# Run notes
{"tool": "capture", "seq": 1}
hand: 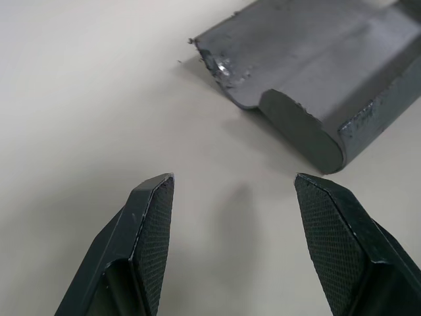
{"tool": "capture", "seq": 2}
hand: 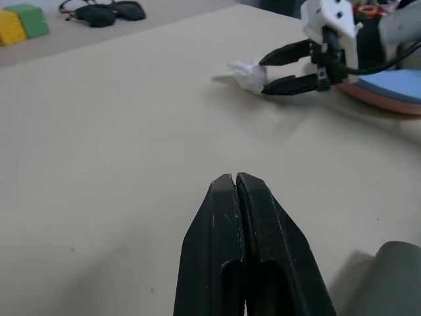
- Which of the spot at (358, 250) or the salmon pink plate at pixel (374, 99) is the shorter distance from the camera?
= spot at (358, 250)
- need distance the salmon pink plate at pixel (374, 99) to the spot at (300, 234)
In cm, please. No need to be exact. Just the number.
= 34
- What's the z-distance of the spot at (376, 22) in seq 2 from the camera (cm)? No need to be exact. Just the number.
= 27
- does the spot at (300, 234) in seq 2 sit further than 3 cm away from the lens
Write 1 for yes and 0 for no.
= 1
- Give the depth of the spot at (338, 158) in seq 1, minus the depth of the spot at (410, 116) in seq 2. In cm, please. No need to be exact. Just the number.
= -21
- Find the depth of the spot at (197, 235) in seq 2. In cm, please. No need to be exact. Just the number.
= 7
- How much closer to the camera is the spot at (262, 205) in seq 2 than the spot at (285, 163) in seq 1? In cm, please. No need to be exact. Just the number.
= 7
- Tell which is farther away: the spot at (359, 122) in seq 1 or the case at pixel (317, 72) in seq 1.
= case at pixel (317, 72) in seq 1
